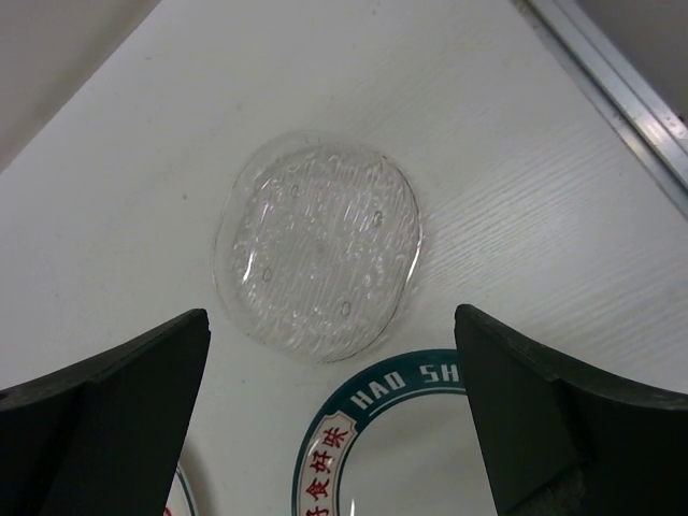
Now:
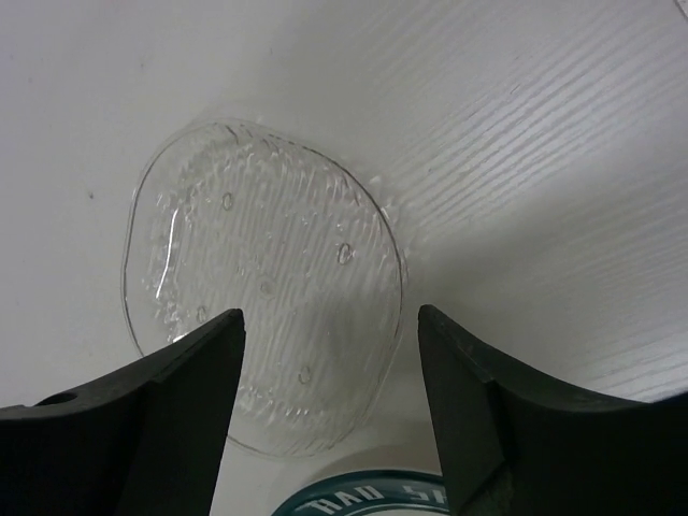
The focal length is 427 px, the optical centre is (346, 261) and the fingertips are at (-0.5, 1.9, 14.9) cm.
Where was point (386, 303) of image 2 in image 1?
[406, 250]
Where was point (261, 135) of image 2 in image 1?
[326, 142]
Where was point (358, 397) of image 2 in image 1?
[381, 323]
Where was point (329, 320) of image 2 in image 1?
[364, 268]
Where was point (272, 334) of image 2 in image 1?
[321, 282]
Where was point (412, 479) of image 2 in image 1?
[426, 359]
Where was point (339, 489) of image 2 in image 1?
[372, 379]
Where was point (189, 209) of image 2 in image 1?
[265, 198]
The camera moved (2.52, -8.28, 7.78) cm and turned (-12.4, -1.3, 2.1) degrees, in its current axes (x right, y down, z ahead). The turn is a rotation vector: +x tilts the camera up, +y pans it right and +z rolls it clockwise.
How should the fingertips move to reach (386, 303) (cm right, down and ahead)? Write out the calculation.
Match in image 1: (406, 250)
Lens distortion: small
Corrected for the turn = (406, 250) rotated by (12.4, 1.3, -2.1) degrees = (416, 153)
Disparity in y = 153 - 303 = -150 px
Pixels from centre = 153 - 261 = -108 px
Depth = (focal length · move down - pixels from centre · move ahead) / disparity = (427 · (-8.28) - (-108) · 7.78) / (-150) = (-3535.56 - (-840.24)) / (-150) = -2695.32 / (-150) = 18.0 cm
Right of the camera = (x - centre x) · depth / focal length = (386 - 346) · 18.0 / 427 = 1.7 cm
Down from the camera = (y - centre y) · depth / focal length = (303 - 261) · 18.0 / 427 = 1.8 cm
From the fingertips = (right, down, depth) - fingertips = (1.7, 1.8, 18.0) - (-0.5, 1.9, 14.9) = (2.2, -0.1, 3.1) cm
Between the fingers? no
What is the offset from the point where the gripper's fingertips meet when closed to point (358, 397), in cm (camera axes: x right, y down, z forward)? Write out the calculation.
Match in image 1: (381, 323)
Lens distortion: small
Corrected for the turn = (381, 323) rotated by (12.4, 1.3, -2.1) degrees = (391, 229)
Disparity in y = 229 - 397 = -168 px
Pixels from centre = 229 - 261 = -32 px
Depth = (focal length · move down - pixels from centre · move ahead) / disparity = (427 · (-8.28) - (-32) · 7.78) / (-168) = (-3535.56 - (-248.96)) / (-168) = -3286.6 / (-168) = 19.6 cm
Right of the camera = (x - centre x) · depth / focal length = (358 - 346) · 19.6 / 427 = 0.6 cm
Down from the camera = (y - centre y) · depth / focal length = (397 - 261) · 19.6 / 427 = 6.2 cm
From the fingertips = (right, down, depth) - fingertips = (0.6, 6.2, 19.6) - (-0.5, 1.9, 14.9) = (1.1, 4.3, 4.7) cm
Between the fingers? no
